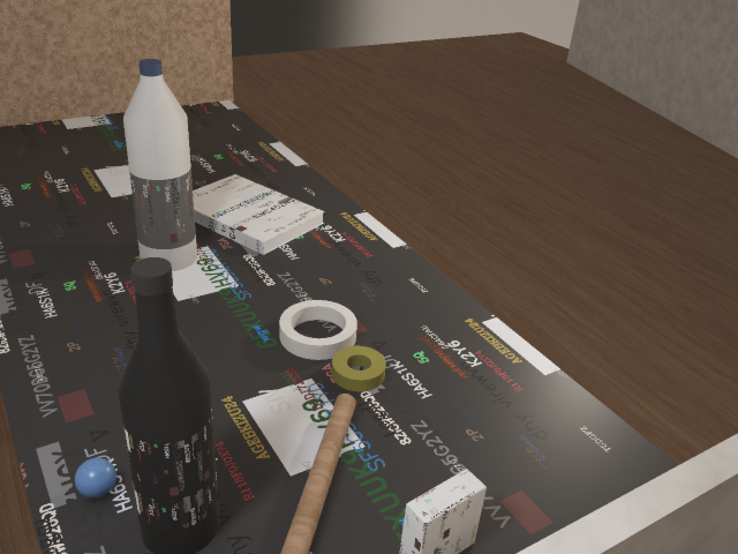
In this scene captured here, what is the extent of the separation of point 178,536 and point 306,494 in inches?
5.12

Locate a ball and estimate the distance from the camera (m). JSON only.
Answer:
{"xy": [95, 478], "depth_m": 0.704}

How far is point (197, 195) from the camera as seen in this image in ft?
4.182

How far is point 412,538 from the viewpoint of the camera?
25.68 inches

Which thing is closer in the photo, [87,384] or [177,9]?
[87,384]

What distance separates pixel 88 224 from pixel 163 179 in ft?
0.883

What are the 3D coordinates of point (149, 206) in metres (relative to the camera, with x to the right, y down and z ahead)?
(-0.322, -0.104, 1.037)

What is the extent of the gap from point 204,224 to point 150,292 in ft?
2.304

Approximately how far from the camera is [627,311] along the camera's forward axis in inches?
108.18

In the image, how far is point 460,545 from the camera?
69.2 centimetres

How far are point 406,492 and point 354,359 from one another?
216mm

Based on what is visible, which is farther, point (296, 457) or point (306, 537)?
point (296, 457)

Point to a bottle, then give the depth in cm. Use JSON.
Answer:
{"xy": [167, 423], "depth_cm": 58.2}

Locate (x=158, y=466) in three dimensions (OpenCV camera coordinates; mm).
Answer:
(-181, 163, 607)

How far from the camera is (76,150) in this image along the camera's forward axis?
1467 millimetres

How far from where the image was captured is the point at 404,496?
754 mm

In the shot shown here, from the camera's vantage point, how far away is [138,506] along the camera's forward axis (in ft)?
2.139

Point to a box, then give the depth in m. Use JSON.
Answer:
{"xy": [444, 517], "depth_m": 0.642}

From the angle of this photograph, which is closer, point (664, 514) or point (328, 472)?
point (664, 514)

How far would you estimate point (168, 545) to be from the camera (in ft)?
2.174
